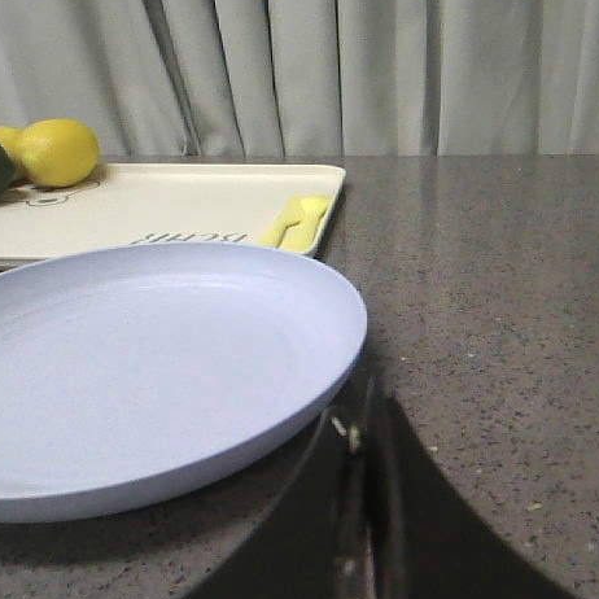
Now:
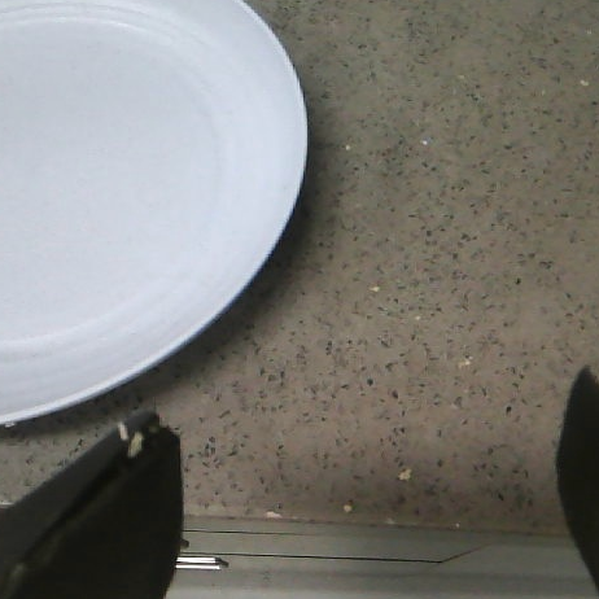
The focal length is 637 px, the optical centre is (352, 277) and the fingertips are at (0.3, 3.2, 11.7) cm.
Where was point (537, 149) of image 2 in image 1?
[575, 359]
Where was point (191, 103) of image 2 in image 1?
[271, 334]
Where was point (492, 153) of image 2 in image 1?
[533, 361]
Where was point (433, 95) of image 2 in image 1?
[475, 329]
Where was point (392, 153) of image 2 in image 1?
[442, 362]
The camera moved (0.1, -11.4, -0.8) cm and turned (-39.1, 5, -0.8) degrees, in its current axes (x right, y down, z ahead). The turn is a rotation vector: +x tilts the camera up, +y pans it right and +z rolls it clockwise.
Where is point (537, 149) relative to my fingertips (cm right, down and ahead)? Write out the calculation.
Same point in image 1: (575, 359)
Lens distortion: small
With the camera's turn undone = (575, 359) rotated by (39.1, -5, 0.8) degrees = (545, -110)
Shift in y = -110 − 149 = -259 px
Pixels from centre = -110 − 277 = -387 px
Depth = (focal length × move down − pixels from centre × move ahead) ÷ shift = (637 × (-11.4) − (-387) × (-0.8)) ÷ (-259) = (-7261.8 − 309.6) ÷ (-259) = -7571.4 ÷ (-259) = 29.2 cm
Right of the camera = (x − centre x) × depth ÷ focal length = (537 − 352) × 29.2 ÷ 637 = 8.5 cm
Down from the camera = (y − centre y) × depth ÷ focal length = (149 − 277) × 29.2 ÷ 637 = -5.9 cm
From the fingertips = (right, down, depth) − fingertips = (8.5, -5.9, 29.2) − (0.3, 3.2, 11.7) = (8.2, -9.1, 17.5) cm
Between the fingers? no
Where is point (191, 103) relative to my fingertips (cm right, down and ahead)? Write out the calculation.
Same point in image 1: (271, 334)
Lens distortion: small
With the camera's turn undone = (271, 334) rotated by (39.1, -5, 0.8) degrees = (191, -158)
Shift in y = -158 − 103 = -261 px
Pixels from centre = -158 − 277 = -435 px
Depth = (focal length × move down − pixels from centre × move ahead) ÷ shift = (637 × (-11.4) − (-435) × (-0.8)) ÷ (-261) = (-7261.8 − 348) ÷ (-261) = -7609.8 ÷ (-261) = 29.2 cm
Right of the camera = (x − centre x) × depth ÷ focal length = (191 − 352) × 29.2 ÷ 637 = -7.4 cm
Down from the camera = (y − centre y) × depth ÷ focal length = (103 − 277) × 29.2 ÷ 637 = -8.0 cm
From the fingertips = (right, down, depth) − fingertips = (-7.4, -8.0, 29.2) − (0.3, 3.2, 11.7) = (-7.7, -11.2, 17.5) cm
Between the fingers? no
